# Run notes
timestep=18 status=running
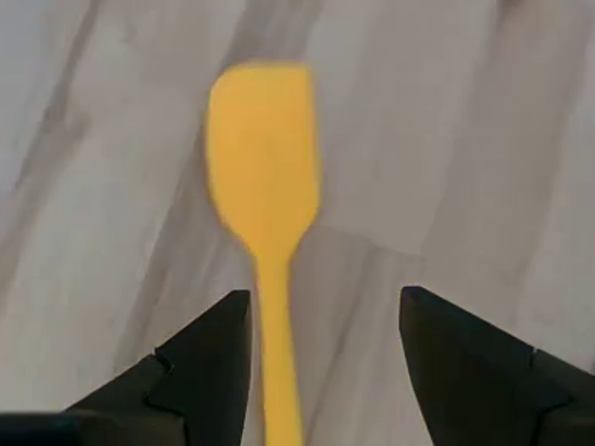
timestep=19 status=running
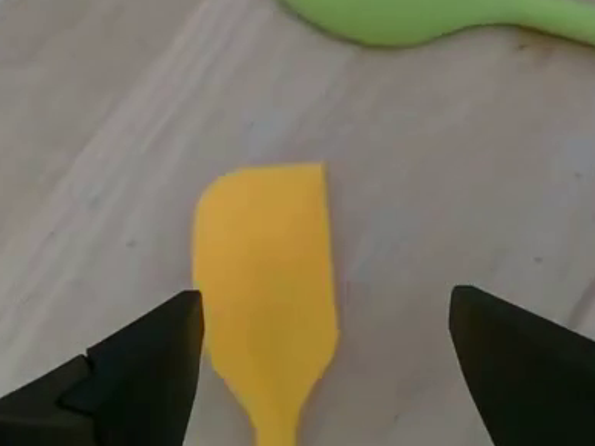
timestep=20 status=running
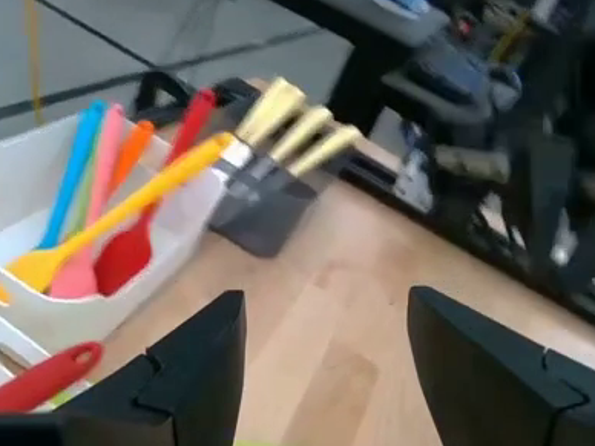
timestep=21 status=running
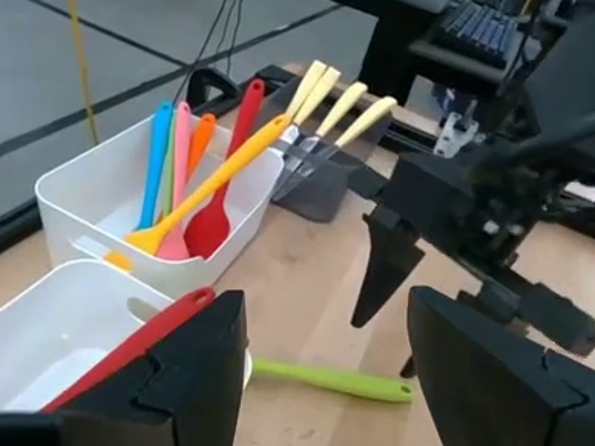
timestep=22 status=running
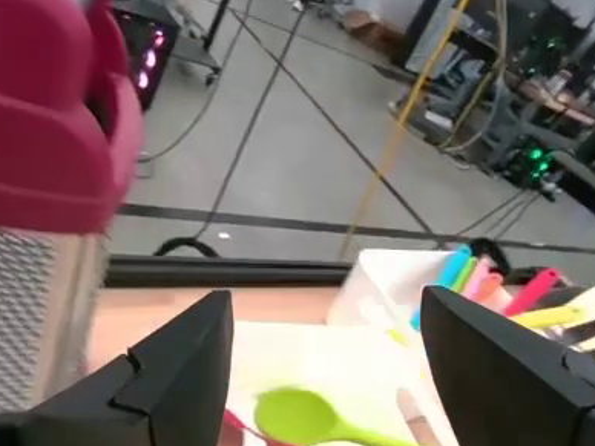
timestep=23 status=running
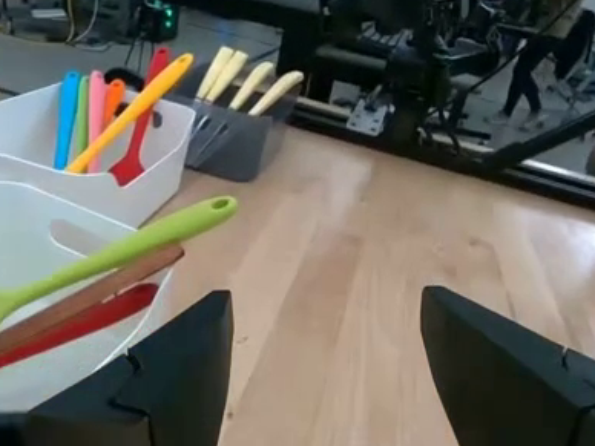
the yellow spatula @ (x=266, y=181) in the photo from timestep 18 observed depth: 167 mm
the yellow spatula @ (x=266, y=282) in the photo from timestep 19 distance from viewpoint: 136 mm
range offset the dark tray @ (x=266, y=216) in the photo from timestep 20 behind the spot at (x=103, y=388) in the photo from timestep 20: 408 mm
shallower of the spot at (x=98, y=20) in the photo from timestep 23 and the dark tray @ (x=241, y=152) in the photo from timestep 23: the dark tray @ (x=241, y=152) in the photo from timestep 23
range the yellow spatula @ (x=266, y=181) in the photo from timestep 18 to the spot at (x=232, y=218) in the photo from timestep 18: 17 mm
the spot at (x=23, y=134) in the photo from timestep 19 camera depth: 138 mm
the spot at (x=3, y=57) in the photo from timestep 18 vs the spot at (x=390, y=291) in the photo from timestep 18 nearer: the spot at (x=3, y=57) in the photo from timestep 18
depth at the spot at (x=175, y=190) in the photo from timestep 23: 498 mm
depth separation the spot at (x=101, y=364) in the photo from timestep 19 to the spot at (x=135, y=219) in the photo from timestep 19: 67 mm
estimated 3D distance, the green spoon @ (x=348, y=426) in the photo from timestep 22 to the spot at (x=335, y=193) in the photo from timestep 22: 2539 mm
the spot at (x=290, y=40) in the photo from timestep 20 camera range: 3975 mm
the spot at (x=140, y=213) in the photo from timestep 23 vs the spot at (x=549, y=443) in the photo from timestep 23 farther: the spot at (x=140, y=213) in the photo from timestep 23
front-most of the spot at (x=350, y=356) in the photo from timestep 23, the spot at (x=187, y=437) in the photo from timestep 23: the spot at (x=187, y=437) in the photo from timestep 23
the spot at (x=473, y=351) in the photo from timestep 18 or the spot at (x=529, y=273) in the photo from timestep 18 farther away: the spot at (x=529, y=273) in the photo from timestep 18
